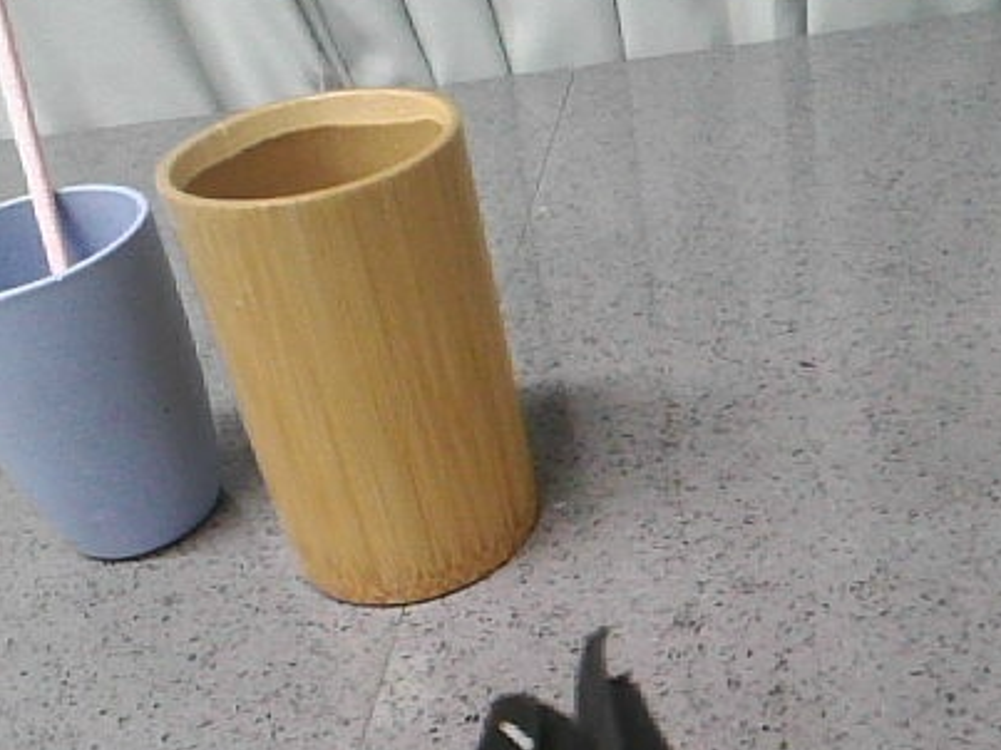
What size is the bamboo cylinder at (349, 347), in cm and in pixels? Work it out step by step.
Physical size ≈ 15.0 cm
Endpoints: (298, 101), (403, 602)
Size in the image = sqrt((403 - 298)^2 + (602 - 101)^2) = 512 px
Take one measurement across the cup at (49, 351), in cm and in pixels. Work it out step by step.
Physical size ≈ 11.9 cm
Endpoints: (3, 205), (115, 558)
Size in the image = sqrt((115 - 3)^2 + (558 - 205)^2) = 370 px
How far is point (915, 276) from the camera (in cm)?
47.7
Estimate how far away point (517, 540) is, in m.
0.38
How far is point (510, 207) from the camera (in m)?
0.60
